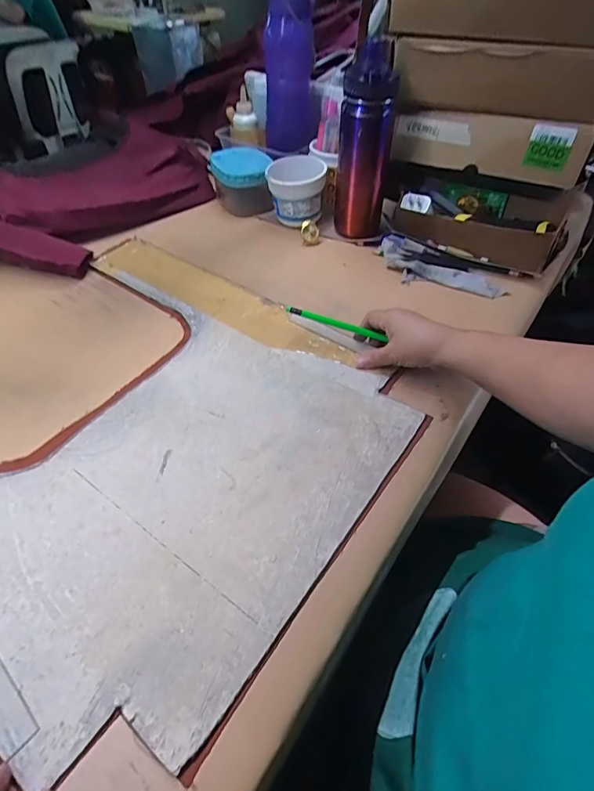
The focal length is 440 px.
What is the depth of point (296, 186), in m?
0.656
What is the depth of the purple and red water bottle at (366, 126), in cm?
62.7
